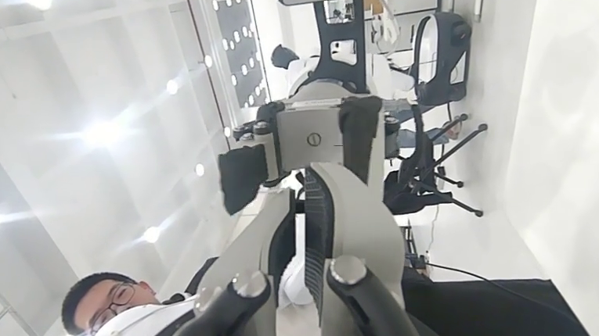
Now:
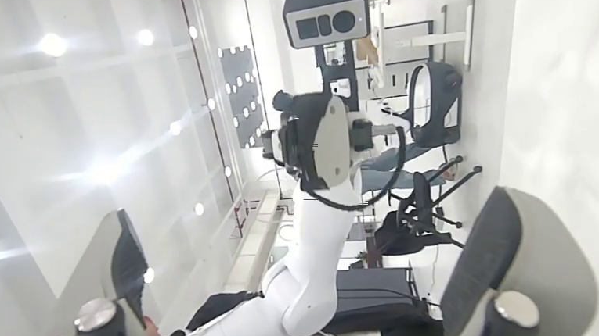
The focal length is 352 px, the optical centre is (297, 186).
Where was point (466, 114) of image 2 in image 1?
[473, 69]
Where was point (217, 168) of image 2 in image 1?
[216, 128]
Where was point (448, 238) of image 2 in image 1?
[449, 198]
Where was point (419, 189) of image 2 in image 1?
[421, 148]
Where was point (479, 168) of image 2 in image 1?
[484, 126]
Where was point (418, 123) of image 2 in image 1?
[423, 79]
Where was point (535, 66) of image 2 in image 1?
[564, 7]
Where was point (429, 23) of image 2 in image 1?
out of view
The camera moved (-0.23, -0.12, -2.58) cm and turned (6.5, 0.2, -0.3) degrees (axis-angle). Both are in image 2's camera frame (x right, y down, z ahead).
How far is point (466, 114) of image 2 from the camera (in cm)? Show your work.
Match in image 1: (473, 69)
Lens distortion: small
With the camera's turn undone = (473, 69) rotated by (-6.5, -0.2, 0.3) degrees = (467, 113)
Parallax in x = 467 - 466 = 1 px, too small to triangulate
Depth by eye: about 274.3 cm
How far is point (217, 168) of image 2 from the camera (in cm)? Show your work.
Match in image 1: (216, 128)
Lens distortion: small
With the camera's turn undone = (216, 128) rotated by (-6.5, -0.2, 0.3) degrees = (216, 168)
Parallax in x = 216 - 217 = -1 px, too small to triangulate
Depth by eye: about 691.5 cm
